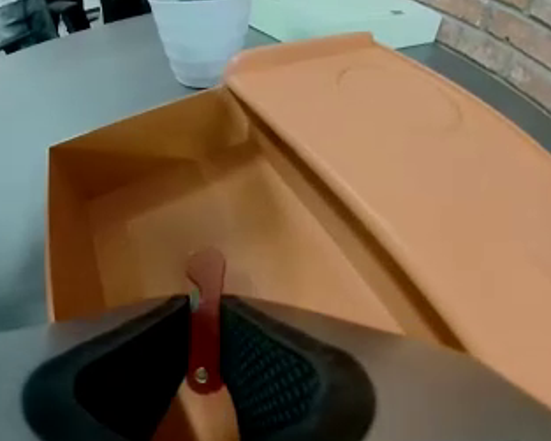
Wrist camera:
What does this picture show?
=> A black gripper holds a flat reddish-brown piece over an open orange box on a grey table, with an orange lid resting partly across the box.
depth of the open box seen at <148, 211>
=> ~0.168 m
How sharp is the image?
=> It is somewhat soft and low in detail.
The point at <446, 176> or the point at <259, 231>, which one's closer?
=> the point at <446, 176>
When you look at this photo, can you tell me which of the two, the point at <71, 383> or the point at <367, 127>, is positioned farther away from the camera that took it?
=> the point at <367, 127>
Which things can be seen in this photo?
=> Gripper, reddish-brown piece, box, lid, cup, pale green object, table, brick wall
Which is farther from the spot the photo was taken from, the point at <118, 178> or the lid seen at <444, 181>?
=> the point at <118, 178>
